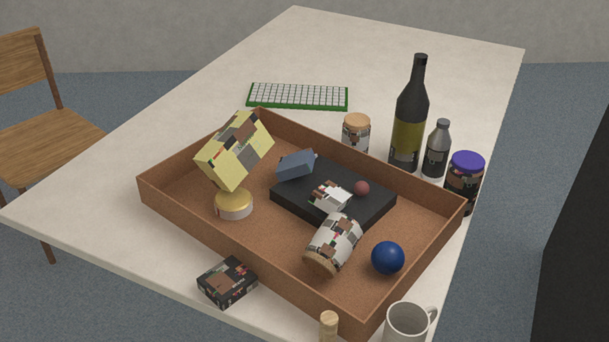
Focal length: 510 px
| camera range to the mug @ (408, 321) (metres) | 0.888 |
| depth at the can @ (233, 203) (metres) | 1.105 |
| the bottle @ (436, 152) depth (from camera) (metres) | 1.179 |
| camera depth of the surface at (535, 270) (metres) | 2.232 |
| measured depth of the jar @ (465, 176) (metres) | 1.061 |
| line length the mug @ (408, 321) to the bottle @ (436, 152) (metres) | 0.442 |
